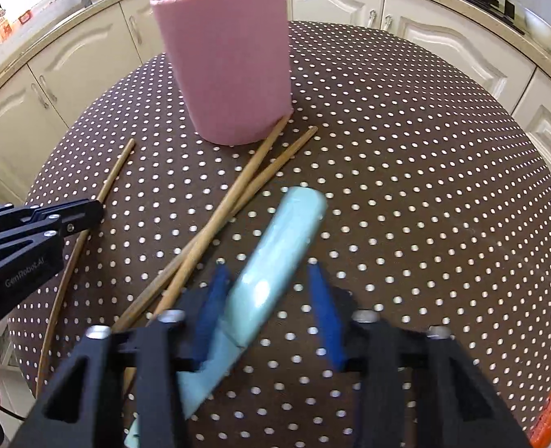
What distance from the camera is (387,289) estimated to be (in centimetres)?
13.6

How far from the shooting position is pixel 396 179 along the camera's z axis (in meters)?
0.17

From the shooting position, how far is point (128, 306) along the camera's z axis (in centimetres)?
13.6

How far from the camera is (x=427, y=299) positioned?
131 millimetres

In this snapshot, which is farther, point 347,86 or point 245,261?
point 347,86

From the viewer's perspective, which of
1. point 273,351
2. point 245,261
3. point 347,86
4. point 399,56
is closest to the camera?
point 273,351

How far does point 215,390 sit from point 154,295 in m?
0.07

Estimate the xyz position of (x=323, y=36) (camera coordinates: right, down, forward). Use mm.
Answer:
(70, -261, 276)

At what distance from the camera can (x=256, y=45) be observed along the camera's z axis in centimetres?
12.0

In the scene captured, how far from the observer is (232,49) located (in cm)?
11.7

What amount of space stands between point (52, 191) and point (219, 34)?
222mm

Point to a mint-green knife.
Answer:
(279, 244)

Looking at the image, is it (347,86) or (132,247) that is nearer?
(132,247)

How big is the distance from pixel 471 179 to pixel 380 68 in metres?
0.17

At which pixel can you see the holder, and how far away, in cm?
[230, 64], 12.6 cm

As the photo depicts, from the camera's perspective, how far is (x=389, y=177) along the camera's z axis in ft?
0.56

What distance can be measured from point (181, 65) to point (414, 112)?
0.21 meters

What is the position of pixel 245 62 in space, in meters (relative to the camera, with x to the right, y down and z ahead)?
(-0.018, -0.096, 0.128)

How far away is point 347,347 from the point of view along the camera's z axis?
6.9 centimetres
